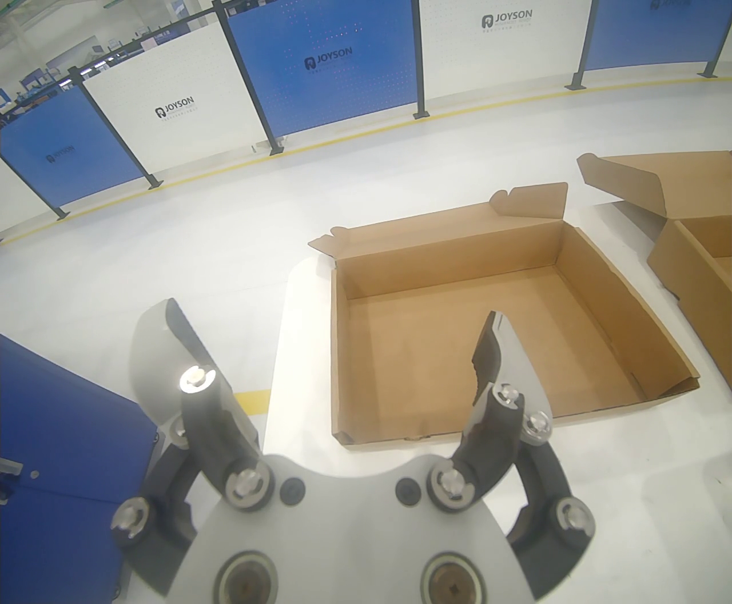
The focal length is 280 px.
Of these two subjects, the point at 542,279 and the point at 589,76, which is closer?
the point at 542,279

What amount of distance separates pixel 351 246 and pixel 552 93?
11.318 feet

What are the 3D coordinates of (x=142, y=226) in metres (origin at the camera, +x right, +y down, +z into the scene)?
(-2.027, -0.719, 2.526)

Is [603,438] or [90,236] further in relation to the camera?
[90,236]

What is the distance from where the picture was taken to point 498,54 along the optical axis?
90.73 inches

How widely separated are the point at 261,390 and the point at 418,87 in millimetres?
2951

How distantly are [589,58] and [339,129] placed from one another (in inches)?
97.96

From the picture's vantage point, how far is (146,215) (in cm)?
266.8

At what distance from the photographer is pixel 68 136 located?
267.4cm

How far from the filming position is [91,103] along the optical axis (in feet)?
8.076

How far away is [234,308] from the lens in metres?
1.570

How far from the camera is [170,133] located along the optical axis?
2.774 m

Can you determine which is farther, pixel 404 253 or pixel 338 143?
pixel 338 143

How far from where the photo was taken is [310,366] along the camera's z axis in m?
0.360

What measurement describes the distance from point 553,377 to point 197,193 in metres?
3.268

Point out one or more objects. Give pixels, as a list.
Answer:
- blue panel (59, 436)

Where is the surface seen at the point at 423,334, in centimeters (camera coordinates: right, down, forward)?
(9.0, 4.3, 35.6)

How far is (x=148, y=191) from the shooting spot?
3.114 m
